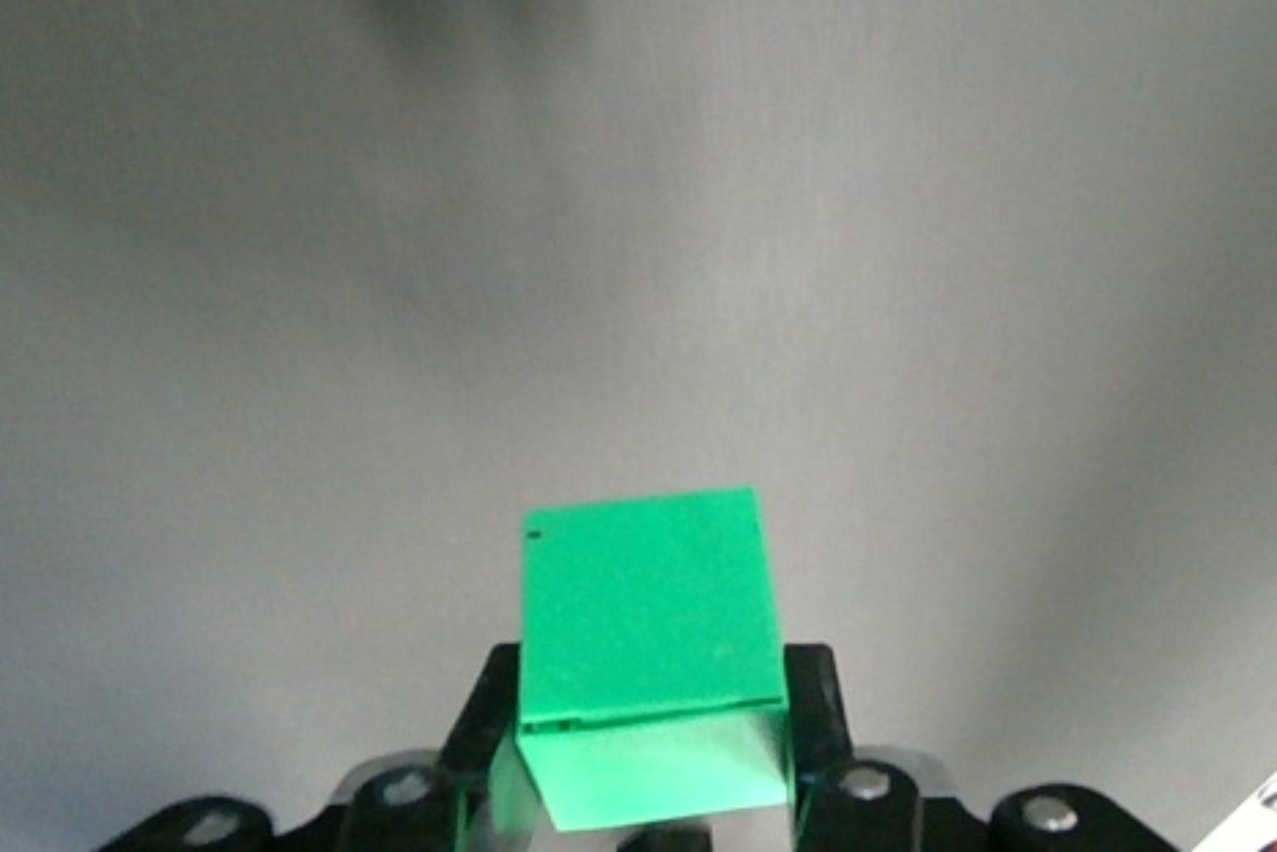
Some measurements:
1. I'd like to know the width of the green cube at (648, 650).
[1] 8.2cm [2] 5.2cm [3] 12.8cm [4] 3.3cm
4
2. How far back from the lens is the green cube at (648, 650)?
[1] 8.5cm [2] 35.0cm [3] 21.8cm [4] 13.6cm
4
